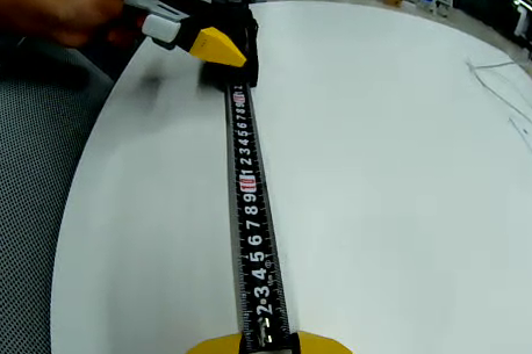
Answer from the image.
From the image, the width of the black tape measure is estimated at 0.8 inches.
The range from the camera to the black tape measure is 4.2 inches.
